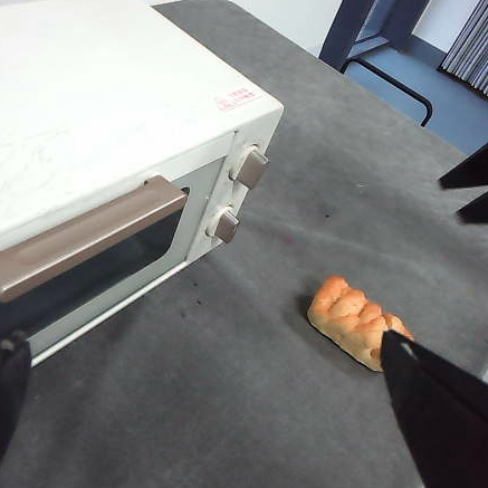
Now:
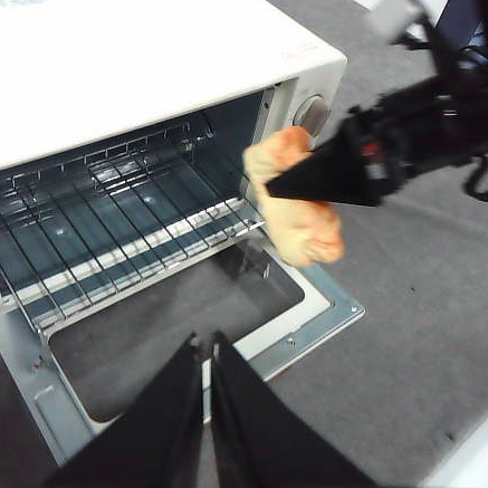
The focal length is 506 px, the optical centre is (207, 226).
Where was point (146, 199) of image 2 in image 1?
hidden
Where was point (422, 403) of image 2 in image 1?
[373, 466]
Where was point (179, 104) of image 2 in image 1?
[110, 176]
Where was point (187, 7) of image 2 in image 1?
[103, 44]
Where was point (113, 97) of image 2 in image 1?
[27, 171]
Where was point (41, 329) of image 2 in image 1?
out of view
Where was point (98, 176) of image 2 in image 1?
hidden
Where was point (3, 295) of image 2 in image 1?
out of view
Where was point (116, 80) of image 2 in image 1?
[29, 147]
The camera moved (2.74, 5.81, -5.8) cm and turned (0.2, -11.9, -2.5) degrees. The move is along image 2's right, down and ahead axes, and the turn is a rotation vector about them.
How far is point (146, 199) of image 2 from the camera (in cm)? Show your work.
In image 1: hidden, so can't triangulate
Depth by eye ≈ 55.2 cm
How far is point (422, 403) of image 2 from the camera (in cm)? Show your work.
In image 1: (373, 466)
Lens distortion: small
With the camera's turn undone = (373, 466) rotated by (-0.2, 11.9, 2.5) degrees = (488, 501)
Shift in y = 501 − 403 = 98 px
Pixels from centre = 501 − 226 = 275 px
Depth = (focal length × move down − pixels from centre × move ahead) ÷ shift = (506 × 5.81 − 275 × (-5.8)) ÷ 98 = (2939.86 − (-1595)) ÷ 98 = 4534.86 ÷ 98 = 46.3 cm
